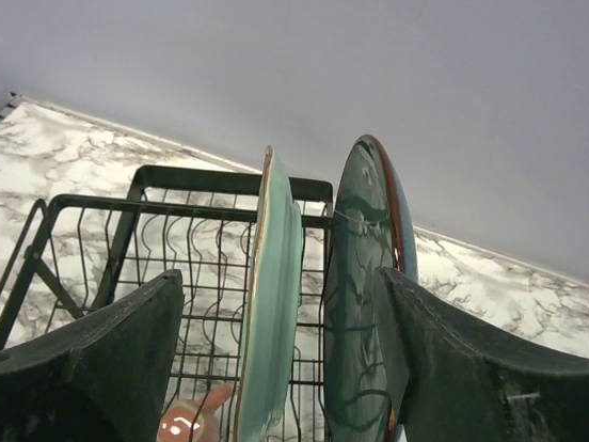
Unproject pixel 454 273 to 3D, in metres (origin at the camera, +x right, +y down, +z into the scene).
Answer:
(0.247, 0.082, 0.644)

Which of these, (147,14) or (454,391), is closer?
(454,391)

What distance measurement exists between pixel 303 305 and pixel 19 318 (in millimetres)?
367

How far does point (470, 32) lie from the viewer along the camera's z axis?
1.434 feet

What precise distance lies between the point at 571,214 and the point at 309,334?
0.401 meters

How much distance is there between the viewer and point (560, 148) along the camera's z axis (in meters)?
0.507

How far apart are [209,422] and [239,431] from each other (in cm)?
27.0

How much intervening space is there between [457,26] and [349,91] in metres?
0.150

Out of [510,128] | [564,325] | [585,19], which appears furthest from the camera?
[564,325]

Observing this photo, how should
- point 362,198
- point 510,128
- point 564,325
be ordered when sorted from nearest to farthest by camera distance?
point 362,198 < point 510,128 < point 564,325

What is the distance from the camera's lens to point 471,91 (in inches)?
19.19

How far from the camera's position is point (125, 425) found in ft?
0.320

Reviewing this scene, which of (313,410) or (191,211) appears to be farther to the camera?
(313,410)

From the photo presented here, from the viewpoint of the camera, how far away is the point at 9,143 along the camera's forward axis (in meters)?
0.682

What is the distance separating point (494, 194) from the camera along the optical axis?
0.596m

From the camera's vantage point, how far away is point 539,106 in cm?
47.4

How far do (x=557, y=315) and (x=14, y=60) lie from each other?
964 millimetres

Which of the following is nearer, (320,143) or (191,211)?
(191,211)

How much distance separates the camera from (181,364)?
0.514 m

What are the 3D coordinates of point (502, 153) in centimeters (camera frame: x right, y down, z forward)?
(26.9, -8.8, 53.8)

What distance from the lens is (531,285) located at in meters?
0.649

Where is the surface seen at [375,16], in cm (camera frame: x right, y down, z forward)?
(8.8, -22.4, 45.7)

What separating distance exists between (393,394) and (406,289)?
3.2 centimetres
